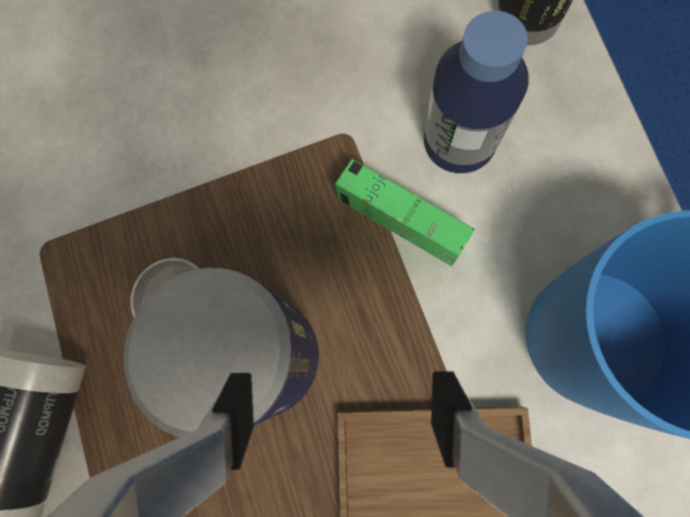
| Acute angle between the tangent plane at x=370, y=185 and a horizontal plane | 0 deg |
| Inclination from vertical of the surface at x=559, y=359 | 3 deg |
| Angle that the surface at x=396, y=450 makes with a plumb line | 90 deg |
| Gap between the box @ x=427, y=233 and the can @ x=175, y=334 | 3.0 in |
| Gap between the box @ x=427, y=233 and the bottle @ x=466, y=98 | 1.4 in |
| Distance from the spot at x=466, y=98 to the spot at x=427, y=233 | 3.1 in |
